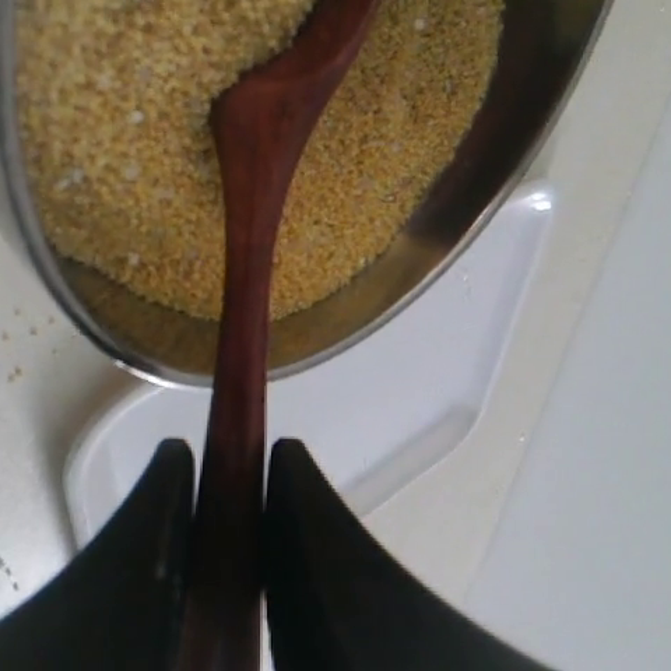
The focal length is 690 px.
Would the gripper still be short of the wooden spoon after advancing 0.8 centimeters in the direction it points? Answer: Yes
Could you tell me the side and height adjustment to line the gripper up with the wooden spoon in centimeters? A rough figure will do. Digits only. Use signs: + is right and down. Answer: 1, -6
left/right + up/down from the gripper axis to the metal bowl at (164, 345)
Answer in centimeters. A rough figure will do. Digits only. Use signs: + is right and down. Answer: -1, -2
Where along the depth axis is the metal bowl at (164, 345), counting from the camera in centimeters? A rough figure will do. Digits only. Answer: 13
